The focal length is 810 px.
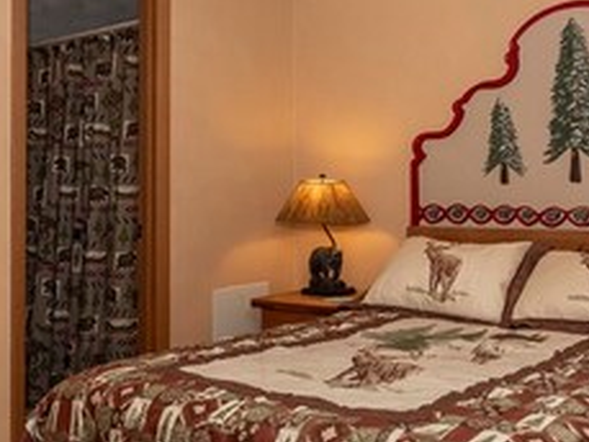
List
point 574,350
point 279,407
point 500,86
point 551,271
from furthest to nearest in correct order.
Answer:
point 500,86, point 551,271, point 574,350, point 279,407

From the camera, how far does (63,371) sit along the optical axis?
170 inches

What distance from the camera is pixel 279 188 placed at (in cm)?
424

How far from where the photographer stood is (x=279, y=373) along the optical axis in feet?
7.00

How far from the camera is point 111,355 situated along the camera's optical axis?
406cm

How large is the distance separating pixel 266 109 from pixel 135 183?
2.52ft

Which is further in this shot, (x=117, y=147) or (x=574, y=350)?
(x=117, y=147)

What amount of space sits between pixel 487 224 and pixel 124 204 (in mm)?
1706

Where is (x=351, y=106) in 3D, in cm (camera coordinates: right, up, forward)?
(29, 58, 404)

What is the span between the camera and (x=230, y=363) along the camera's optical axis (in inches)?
88.1

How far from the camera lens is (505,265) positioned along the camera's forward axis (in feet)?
9.83

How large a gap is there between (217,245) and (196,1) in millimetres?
1150

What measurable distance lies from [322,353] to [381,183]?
1649 millimetres

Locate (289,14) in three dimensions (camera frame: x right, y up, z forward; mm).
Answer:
(-20, 1102, 4261)

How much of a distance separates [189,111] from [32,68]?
1266 mm

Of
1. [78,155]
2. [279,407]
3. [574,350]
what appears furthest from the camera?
[78,155]

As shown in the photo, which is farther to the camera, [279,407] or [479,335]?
[479,335]

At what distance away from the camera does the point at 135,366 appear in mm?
2221

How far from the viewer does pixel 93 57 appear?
13.5ft

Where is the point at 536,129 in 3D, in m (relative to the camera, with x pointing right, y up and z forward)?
(1.04, 0.40, 3.41)

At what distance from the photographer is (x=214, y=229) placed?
390cm

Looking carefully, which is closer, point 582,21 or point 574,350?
point 574,350

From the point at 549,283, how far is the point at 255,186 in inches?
67.6
